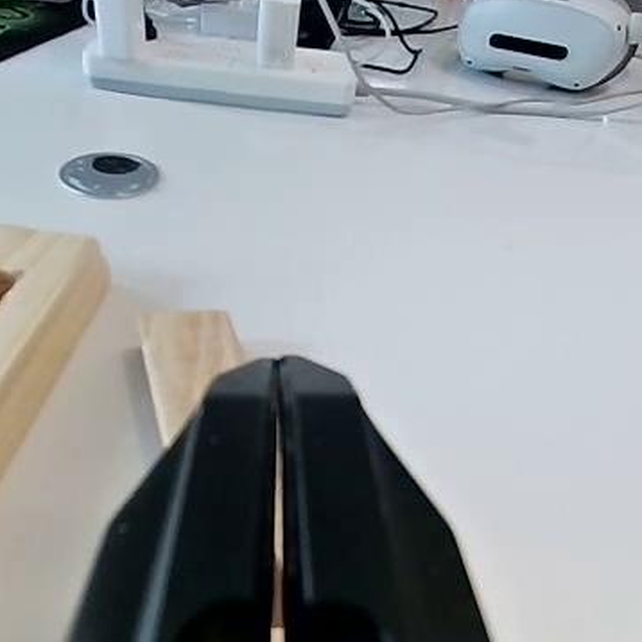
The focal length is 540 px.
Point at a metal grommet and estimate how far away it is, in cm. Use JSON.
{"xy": [97, 174], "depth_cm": 32.6}
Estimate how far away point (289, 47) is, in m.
0.430
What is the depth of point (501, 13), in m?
0.512
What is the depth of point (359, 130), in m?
0.426
